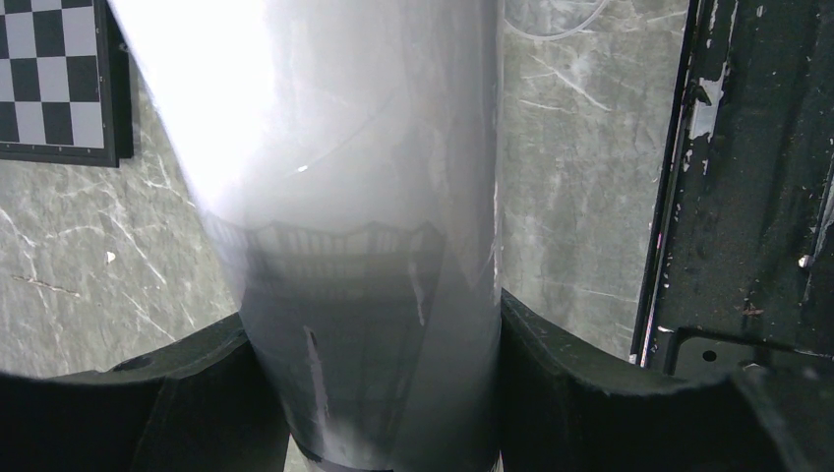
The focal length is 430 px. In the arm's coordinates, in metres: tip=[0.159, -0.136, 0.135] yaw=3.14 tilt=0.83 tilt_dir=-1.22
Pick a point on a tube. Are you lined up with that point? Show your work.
Tube: at (326, 97)
Spot straight below the gripper: (478, 244)
Offset right in the image ≈ 0.024 m (measured parallel to the ground, though from here the point appears left of the landing spot)
Offset up in the image ≈ 0.048 m
Image right, in the arm's axes = (cos(yaw), sin(yaw)) = (cos(3.14), sin(3.14)) = (-1.000, 0.002)
Image up, in the arm's axes = (-sin(yaw), cos(yaw)) = (-0.002, -1.000)
Move = offset right × image right + offset up × image up = 0.024 × (-1.000, 0.002) + 0.048 × (-0.002, -1.000) = (-0.024, -0.048) m
Goal = tip + move = (0.159, -0.136) + (-0.024, -0.048) = (0.135, -0.184) m
Distance to move = √((-0.024)² + (-0.048)²) = 0.054 m
Lined up (within 0.02 m)? 0.054 ≥ 0.02, so no
